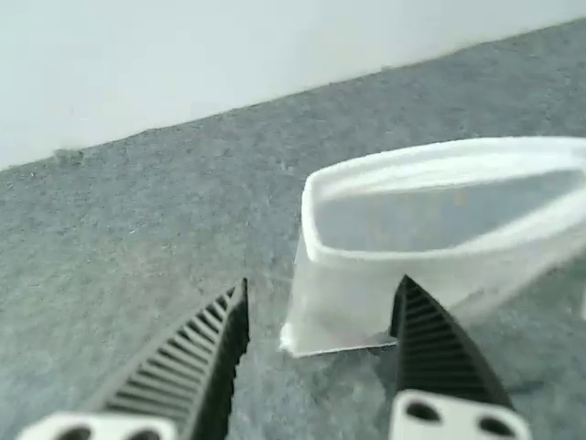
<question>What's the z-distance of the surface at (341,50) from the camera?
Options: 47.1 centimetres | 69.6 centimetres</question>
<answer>47.1 centimetres</answer>
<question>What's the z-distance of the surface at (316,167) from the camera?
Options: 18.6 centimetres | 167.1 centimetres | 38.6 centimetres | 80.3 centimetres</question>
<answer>38.6 centimetres</answer>
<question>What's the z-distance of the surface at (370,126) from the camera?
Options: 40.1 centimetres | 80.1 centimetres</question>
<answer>40.1 centimetres</answer>
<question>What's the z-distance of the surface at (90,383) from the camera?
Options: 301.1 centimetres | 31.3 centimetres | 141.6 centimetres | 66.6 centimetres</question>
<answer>31.3 centimetres</answer>
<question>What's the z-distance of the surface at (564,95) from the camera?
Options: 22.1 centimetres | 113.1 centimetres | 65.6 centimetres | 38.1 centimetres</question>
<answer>38.1 centimetres</answer>
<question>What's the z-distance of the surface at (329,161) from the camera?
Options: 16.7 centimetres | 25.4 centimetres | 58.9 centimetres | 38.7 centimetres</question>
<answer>38.7 centimetres</answer>
